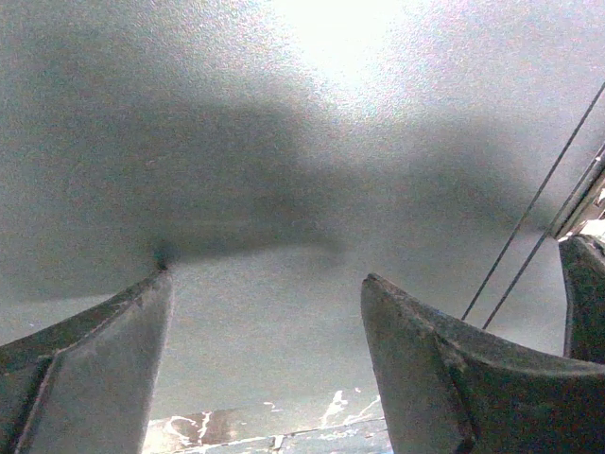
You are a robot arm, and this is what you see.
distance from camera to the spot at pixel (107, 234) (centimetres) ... 13
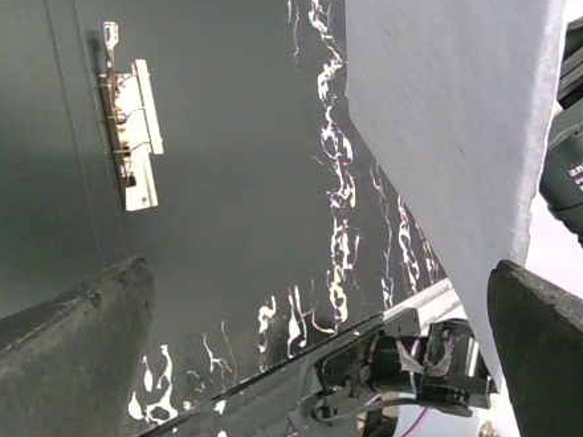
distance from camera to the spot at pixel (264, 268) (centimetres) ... 53
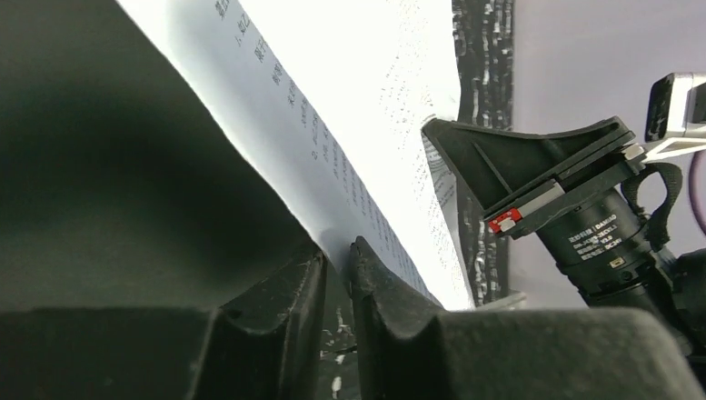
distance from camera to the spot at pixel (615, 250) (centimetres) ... 24
